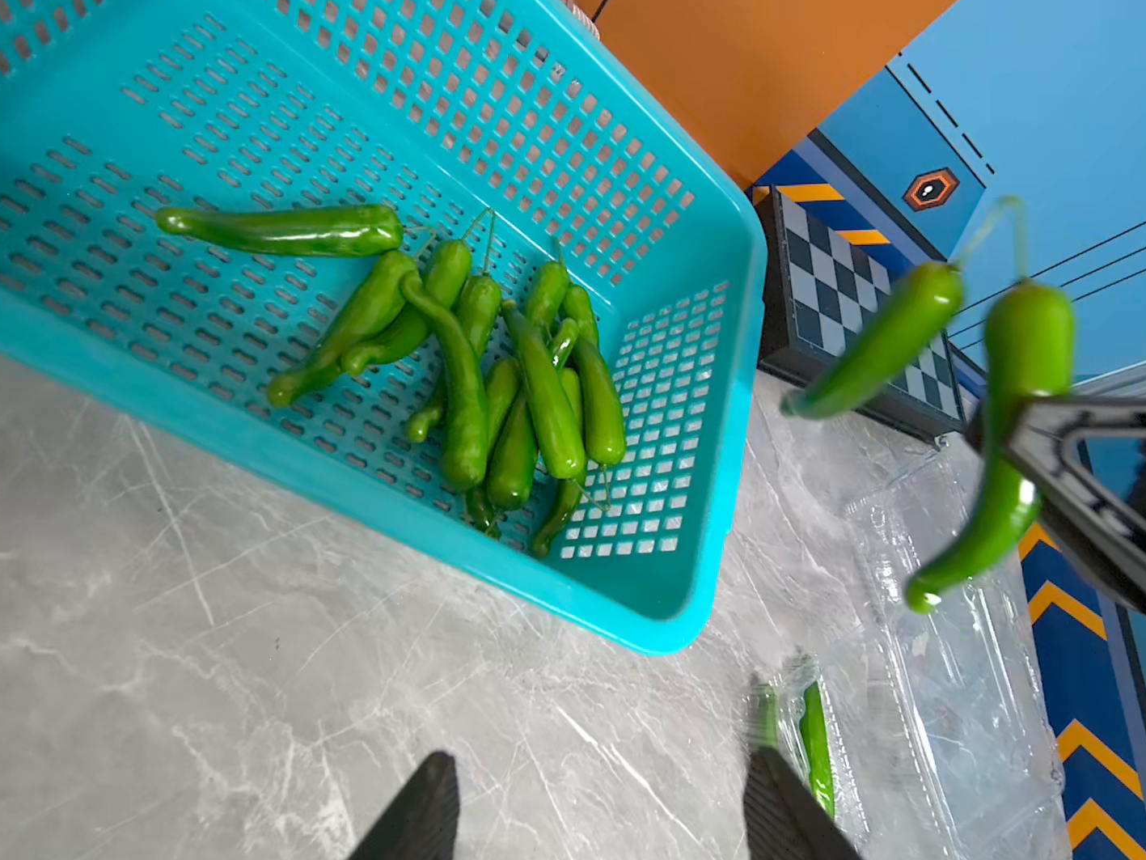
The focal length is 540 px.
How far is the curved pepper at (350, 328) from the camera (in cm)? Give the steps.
Physical size ≈ 9.3 cm
Endpoints: (282, 407), (411, 259)
Size in the image = √((411 − 282)² + (407 − 259)²) = 196 px
Distance = focal length × physical size / size in the image = 540 × 9.3 / 196 = 25.6 cm
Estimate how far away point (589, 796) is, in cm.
28.8
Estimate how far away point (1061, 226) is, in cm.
55.2
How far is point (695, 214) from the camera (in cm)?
32.8
